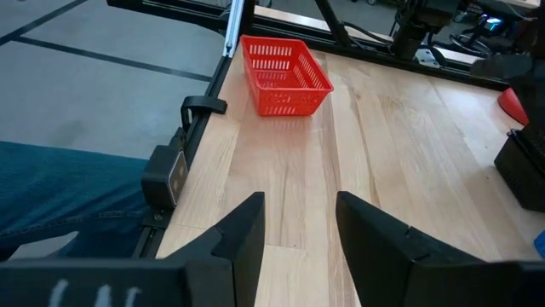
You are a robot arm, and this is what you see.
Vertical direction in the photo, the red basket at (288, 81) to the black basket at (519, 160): down.
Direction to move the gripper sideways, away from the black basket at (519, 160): left.
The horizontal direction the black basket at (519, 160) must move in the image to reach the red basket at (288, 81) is left.
